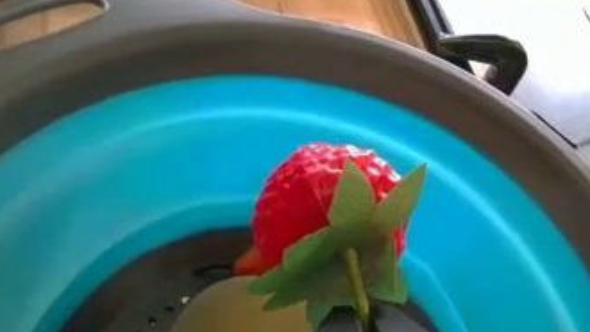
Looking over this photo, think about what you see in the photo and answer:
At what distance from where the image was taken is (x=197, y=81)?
16.9 cm

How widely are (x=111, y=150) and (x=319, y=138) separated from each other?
6.2 centimetres

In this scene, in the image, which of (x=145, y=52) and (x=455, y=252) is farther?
(x=455, y=252)

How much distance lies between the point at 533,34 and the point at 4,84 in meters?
2.132

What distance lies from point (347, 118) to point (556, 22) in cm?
218.1

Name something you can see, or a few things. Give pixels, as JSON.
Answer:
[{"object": "red strawberry", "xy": [322, 204]}]

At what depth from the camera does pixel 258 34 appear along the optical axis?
0.552 feet

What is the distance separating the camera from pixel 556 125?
5.842ft

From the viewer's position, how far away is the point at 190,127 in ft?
0.573

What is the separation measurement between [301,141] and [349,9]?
1.193ft

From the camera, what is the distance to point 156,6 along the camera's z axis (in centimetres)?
16.5

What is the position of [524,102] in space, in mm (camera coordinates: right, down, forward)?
(721, -195, 1820)

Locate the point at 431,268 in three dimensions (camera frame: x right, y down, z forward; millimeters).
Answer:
(45, 34, 185)

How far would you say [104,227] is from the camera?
0.566 feet

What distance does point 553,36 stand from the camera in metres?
2.043

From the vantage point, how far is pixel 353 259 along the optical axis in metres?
0.100

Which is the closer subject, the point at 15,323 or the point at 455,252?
the point at 15,323

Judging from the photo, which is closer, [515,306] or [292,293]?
[292,293]
